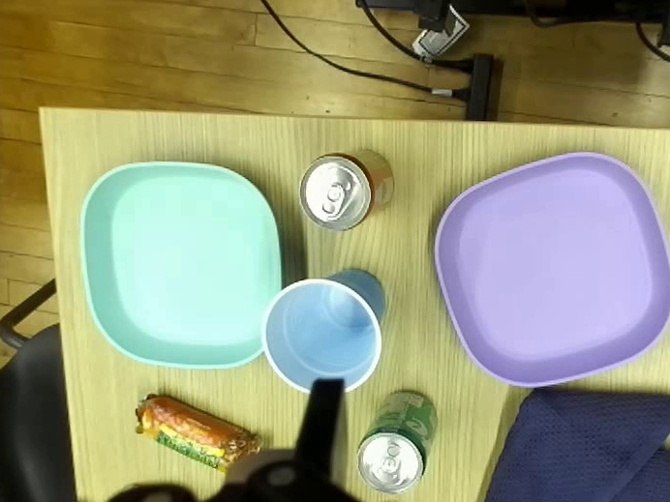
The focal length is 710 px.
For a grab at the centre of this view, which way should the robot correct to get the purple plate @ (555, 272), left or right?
right

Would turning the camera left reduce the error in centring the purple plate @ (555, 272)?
no

